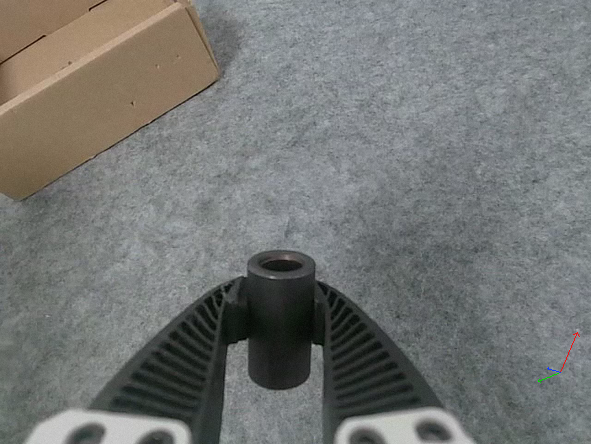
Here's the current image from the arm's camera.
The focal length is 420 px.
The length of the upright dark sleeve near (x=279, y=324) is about 1.7 in.
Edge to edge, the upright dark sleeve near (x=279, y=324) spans 0.8 in.
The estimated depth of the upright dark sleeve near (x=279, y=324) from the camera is 4.8 in.
